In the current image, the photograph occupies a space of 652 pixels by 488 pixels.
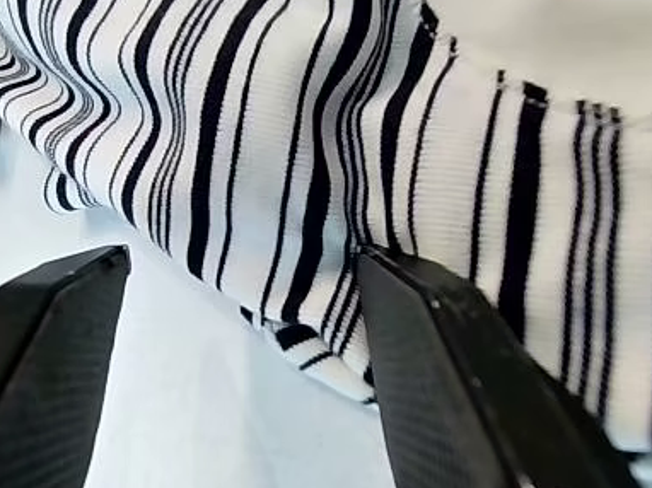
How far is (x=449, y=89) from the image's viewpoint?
9.6cm

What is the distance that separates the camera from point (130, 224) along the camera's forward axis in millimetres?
122

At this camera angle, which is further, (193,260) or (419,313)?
(193,260)

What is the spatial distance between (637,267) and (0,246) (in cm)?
16.5

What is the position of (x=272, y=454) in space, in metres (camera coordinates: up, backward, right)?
(-0.043, -0.105, -0.011)

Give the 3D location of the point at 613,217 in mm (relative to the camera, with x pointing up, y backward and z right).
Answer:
(4, -82, 42)

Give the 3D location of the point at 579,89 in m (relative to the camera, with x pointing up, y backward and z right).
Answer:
(0.025, -0.088, 0.040)

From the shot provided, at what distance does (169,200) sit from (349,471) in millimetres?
64

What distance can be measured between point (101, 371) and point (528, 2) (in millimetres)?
97

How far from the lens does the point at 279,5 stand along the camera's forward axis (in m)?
0.098

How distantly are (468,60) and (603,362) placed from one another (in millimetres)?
54

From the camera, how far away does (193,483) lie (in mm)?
111

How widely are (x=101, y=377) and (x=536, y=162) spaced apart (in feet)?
0.273

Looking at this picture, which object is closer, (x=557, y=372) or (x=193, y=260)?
(x=557, y=372)

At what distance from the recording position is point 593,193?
84mm

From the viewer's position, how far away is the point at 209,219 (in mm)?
105

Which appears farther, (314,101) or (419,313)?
(314,101)

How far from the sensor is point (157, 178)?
10.7cm

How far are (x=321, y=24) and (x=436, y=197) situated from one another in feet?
0.126

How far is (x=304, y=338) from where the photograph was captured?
10.2 cm

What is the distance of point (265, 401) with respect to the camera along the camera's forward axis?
10.7cm
